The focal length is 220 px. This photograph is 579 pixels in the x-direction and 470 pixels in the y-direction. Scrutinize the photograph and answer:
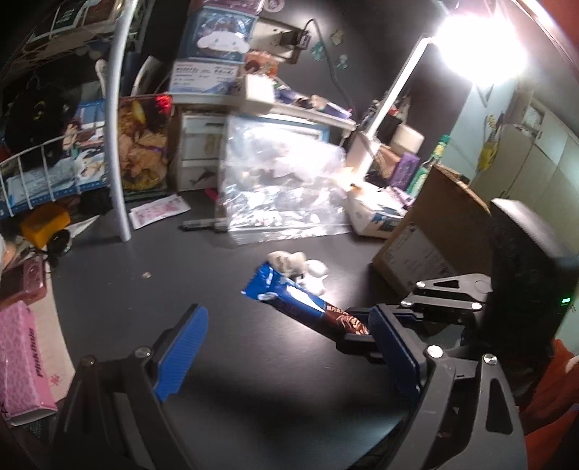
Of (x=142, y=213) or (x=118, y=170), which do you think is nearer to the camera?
(x=118, y=170)

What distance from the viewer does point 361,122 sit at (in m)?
0.549

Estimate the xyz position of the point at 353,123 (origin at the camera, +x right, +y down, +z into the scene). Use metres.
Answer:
(0.127, -0.233, 0.371)

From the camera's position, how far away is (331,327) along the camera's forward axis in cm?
14.6

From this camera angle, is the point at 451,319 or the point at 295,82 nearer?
the point at 451,319

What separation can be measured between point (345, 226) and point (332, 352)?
0.757 ft

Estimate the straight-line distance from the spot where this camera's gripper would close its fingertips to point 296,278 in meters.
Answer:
0.122

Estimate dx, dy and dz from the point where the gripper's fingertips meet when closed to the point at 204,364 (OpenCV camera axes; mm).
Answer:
(-73, 72, 35)

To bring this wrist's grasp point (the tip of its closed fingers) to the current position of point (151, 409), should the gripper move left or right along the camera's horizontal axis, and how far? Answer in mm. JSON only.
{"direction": "left", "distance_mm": 39}

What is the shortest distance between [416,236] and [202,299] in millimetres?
267

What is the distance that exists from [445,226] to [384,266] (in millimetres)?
116

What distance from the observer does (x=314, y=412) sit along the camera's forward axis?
0.159 metres

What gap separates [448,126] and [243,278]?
0.701 metres

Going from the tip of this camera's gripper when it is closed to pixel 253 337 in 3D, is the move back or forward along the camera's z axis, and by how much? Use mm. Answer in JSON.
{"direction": "forward", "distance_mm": 70}

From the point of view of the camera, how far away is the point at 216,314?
8.06 inches

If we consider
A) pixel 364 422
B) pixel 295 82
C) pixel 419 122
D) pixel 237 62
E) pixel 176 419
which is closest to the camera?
pixel 176 419

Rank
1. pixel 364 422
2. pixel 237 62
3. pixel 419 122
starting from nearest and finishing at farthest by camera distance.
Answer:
pixel 364 422
pixel 237 62
pixel 419 122

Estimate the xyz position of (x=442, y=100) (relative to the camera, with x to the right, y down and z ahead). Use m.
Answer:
(0.479, -0.444, 0.448)

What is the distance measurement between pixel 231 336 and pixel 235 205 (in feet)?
0.526

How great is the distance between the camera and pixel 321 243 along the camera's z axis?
334 millimetres

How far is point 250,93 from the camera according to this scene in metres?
0.237

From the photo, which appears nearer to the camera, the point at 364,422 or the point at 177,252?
the point at 364,422

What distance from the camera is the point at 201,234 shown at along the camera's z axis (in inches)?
10.77

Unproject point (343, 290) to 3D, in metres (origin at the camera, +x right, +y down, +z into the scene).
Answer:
(0.073, 0.060, 0.279)

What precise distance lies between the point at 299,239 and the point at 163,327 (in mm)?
218

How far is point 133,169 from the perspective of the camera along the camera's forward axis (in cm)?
25.2

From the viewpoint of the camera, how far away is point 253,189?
29.2 centimetres
